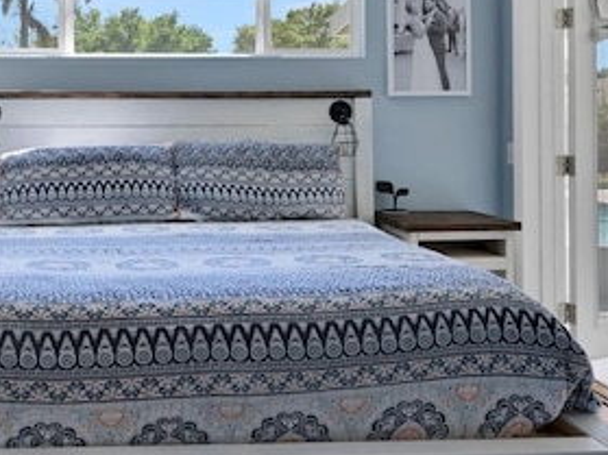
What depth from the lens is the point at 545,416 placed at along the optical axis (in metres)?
1.94

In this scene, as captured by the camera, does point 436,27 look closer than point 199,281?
No

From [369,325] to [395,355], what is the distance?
9 cm

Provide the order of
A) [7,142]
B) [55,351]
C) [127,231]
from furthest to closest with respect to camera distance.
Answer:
[7,142] > [127,231] > [55,351]

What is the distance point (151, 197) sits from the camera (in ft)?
11.0

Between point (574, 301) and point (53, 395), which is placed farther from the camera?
point (574, 301)

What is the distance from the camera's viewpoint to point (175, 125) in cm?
386

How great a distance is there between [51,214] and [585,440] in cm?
224

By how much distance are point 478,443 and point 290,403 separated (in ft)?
1.39

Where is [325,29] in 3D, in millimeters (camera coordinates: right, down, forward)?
(114, -1070, 4152)

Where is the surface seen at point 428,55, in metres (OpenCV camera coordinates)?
(0.65, -0.92, 4.19)

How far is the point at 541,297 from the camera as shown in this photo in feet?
13.5

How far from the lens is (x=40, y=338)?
5.67 feet

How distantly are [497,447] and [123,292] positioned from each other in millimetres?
909

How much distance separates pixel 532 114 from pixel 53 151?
235cm

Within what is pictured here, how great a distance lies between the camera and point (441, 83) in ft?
13.8

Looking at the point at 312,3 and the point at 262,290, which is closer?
the point at 262,290

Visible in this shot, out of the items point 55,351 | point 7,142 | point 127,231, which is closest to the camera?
point 55,351

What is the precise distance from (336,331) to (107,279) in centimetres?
59

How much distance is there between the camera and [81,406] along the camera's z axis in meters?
1.74

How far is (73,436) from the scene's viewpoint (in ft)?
5.73

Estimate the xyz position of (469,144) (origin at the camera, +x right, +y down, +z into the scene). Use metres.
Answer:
(0.87, -0.45, 4.29)

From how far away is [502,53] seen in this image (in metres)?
4.23
